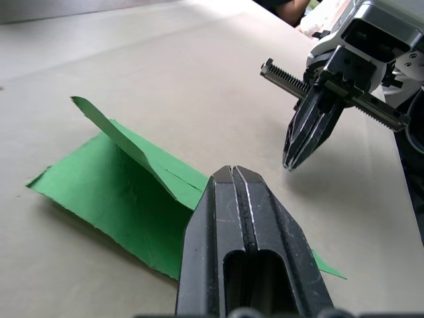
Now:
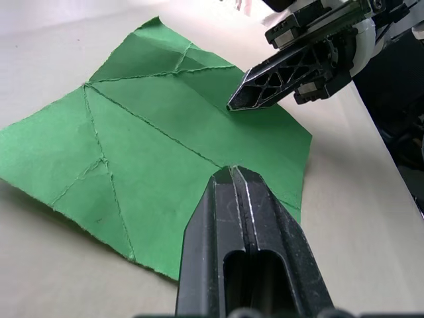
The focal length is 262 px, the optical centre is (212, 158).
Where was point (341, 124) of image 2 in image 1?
[359, 123]
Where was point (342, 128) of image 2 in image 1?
[359, 126]
